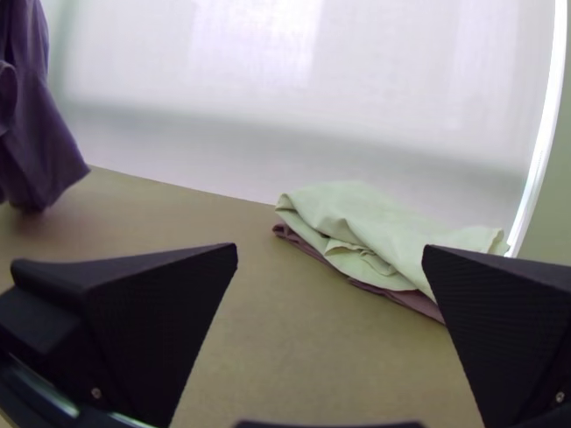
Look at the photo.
straight-line distance the spot at pixel (x=510, y=254) to the spot at pixel (x=504, y=110) (meters)	0.382
distance from the spot at pixel (x=200, y=14) to the spot at pixel (x=200, y=373) (meters)	0.665
the spot at pixel (x=257, y=119) or the spot at pixel (x=200, y=373) farther away	spot at pixel (x=257, y=119)
measured depth of the spot at pixel (x=447, y=28) (meters)	0.485
the spot at pixel (x=200, y=14) camera depth (meters)	0.545
the spot at pixel (x=258, y=61) z distance from camera (meters)	0.571
